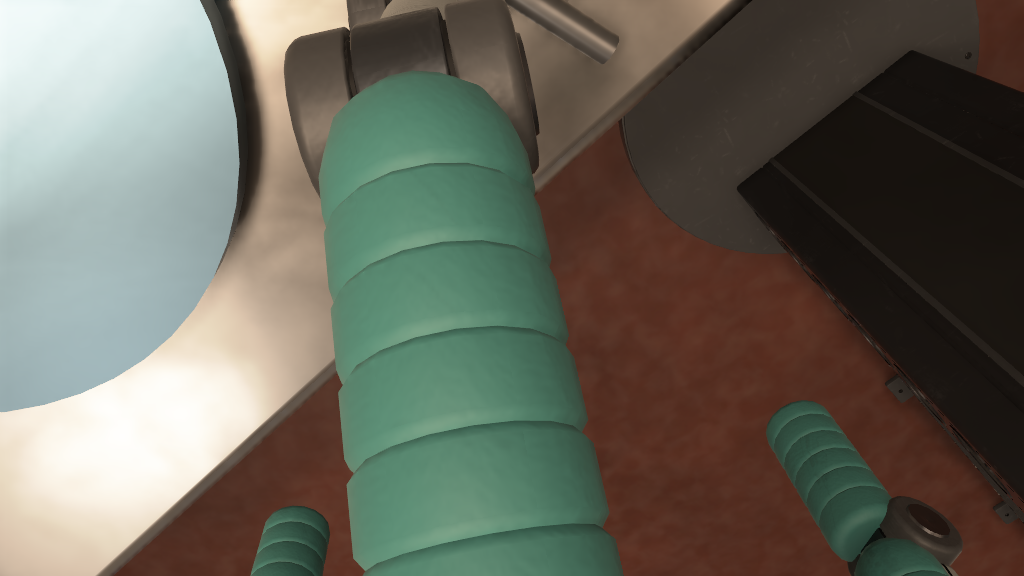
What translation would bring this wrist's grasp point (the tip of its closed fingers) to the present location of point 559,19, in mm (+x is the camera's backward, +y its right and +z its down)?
(-106, 16, -111)

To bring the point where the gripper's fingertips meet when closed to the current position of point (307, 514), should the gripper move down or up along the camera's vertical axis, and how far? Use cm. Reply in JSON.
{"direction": "down", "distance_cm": 3.9}

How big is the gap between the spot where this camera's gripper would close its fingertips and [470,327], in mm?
129

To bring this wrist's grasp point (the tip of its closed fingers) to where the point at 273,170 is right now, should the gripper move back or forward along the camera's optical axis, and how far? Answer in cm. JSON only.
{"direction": "forward", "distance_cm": 13.6}

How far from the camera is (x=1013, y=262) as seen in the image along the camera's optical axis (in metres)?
0.629

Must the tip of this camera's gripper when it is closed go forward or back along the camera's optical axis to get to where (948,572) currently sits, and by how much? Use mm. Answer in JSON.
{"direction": "back", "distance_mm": 29}

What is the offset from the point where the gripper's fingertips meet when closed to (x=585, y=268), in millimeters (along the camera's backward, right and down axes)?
(-1141, 122, -48)

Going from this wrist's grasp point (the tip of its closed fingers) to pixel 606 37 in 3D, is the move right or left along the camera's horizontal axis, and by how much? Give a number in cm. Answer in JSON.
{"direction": "right", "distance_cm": 3.3}

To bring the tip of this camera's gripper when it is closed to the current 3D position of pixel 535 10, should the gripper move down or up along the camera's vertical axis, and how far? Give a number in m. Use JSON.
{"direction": "up", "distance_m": 0.114}

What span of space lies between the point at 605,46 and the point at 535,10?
29mm

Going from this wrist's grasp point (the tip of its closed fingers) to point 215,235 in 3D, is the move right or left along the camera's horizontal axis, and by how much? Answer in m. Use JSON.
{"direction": "left", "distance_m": 0.117}

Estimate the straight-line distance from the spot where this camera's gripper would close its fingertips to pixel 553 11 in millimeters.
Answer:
155

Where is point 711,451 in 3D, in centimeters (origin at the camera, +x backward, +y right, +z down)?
(-152.8, 38.9, 31.9)

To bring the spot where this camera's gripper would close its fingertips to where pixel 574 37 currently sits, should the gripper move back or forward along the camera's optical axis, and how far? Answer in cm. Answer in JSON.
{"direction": "forward", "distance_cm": 11.0}

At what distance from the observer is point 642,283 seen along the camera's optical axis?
1339 mm

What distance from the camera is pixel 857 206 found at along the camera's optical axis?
2.647 ft

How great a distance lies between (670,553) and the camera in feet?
5.420

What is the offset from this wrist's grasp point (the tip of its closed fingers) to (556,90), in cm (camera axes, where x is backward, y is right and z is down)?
(-13.0, 1.6, -9.2)
